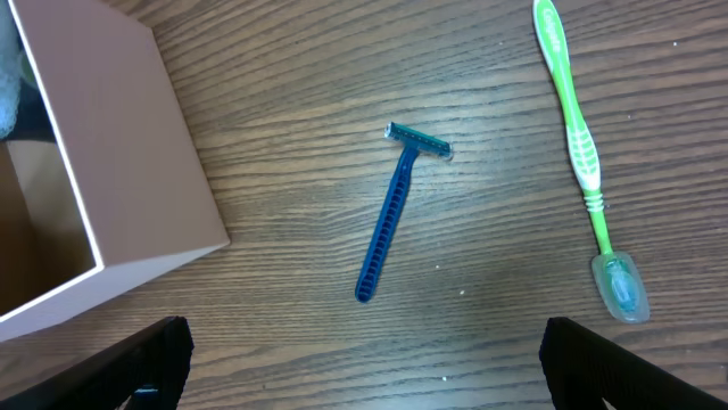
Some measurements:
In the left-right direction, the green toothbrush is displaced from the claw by 134 mm to the right.
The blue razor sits 156 mm from the gripper's fingertips.
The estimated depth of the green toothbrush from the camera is 189 mm.
